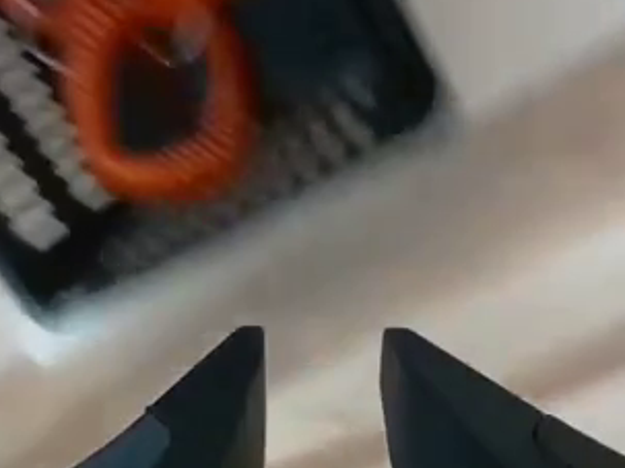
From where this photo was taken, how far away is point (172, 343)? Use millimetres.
224 millimetres
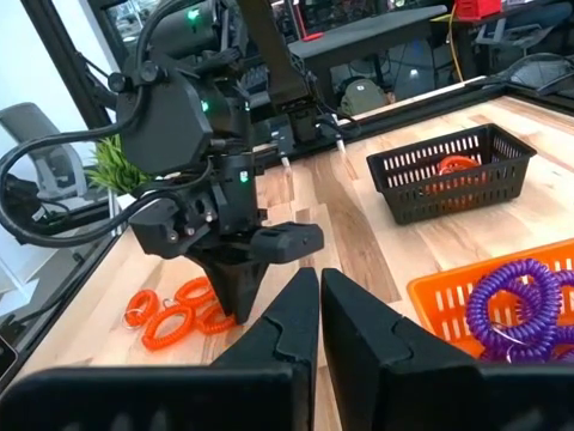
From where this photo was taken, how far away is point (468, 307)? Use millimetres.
239 millimetres
